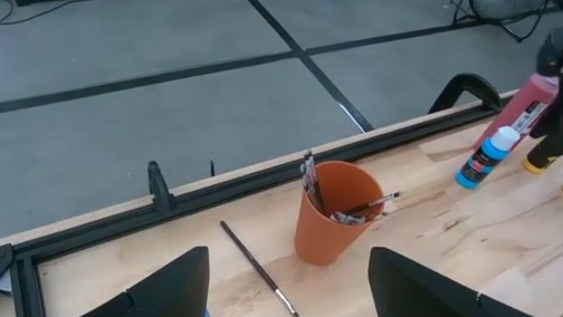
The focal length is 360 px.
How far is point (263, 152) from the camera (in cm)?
173.8
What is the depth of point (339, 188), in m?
0.40
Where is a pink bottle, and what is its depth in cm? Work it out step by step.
Pixel: (535, 96)
Edge pixels: (507, 106), (531, 127)
Size in pixels = √((531 - 507)² + (127 - 106)²) = 32 px
True size ≈ 4.5 cm
Depth = focal length × true size / size in pixels = 360 × 4.5 / 32 = 50.6 cm
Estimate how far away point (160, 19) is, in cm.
232.5
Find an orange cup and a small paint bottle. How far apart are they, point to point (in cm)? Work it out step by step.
Orange cup: at (349, 185), depth ≈ 39.1 cm
Small paint bottle: at (496, 147), depth ≈ 48.0 cm
Difference across the image ≈ 22.6 cm
Depth difference = 48.0 - 39.1 = 8.9 cm
Straight-line distance = √(difference across the image² + depth difference²) = √(22.6² + 8.9²) = 24.3 cm
